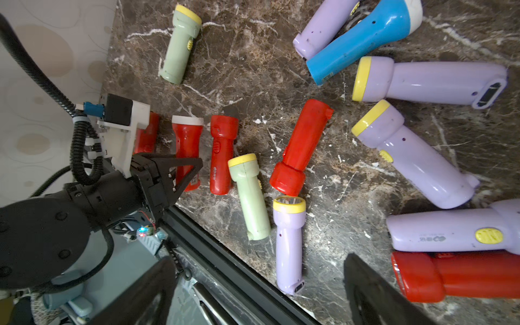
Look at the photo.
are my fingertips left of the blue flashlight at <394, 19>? yes
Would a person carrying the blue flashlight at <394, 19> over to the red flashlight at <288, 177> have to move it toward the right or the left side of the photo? left
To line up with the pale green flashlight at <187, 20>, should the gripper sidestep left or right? left
